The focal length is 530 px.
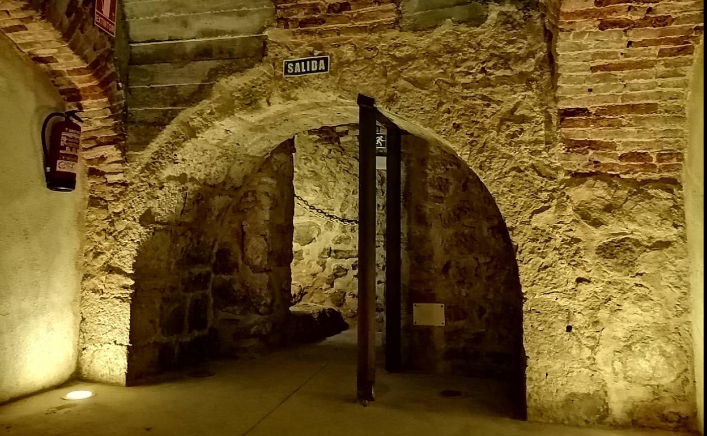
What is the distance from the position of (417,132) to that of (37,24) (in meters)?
2.07

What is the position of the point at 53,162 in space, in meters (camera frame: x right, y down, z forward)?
(-1.64, -0.30, 2.90)

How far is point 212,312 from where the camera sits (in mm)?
3883

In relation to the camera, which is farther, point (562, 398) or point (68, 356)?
point (68, 356)

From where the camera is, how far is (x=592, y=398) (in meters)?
2.38

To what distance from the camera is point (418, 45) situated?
2682 millimetres

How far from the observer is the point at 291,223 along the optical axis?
14.3 ft

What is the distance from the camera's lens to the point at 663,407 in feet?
7.64

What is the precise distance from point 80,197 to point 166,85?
2.74 ft

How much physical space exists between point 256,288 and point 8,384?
5.58ft

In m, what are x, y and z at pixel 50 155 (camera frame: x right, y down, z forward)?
(-1.67, -0.34, 2.91)

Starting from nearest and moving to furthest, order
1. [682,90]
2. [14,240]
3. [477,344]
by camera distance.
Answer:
1. [682,90]
2. [14,240]
3. [477,344]

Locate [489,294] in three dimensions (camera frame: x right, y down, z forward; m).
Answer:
(0.87, 0.49, 3.39)

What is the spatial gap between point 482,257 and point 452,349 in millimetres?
628

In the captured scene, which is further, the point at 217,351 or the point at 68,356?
the point at 217,351

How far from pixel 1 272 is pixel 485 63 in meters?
2.60

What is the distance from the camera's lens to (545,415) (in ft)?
7.99

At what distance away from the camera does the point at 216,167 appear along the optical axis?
3.35 metres

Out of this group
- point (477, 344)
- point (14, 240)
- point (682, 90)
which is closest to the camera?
point (682, 90)

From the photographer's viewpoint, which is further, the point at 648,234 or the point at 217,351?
the point at 217,351

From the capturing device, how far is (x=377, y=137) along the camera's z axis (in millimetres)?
4672

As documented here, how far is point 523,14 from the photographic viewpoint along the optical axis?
2.54 meters

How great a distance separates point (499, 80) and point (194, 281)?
7.70 ft
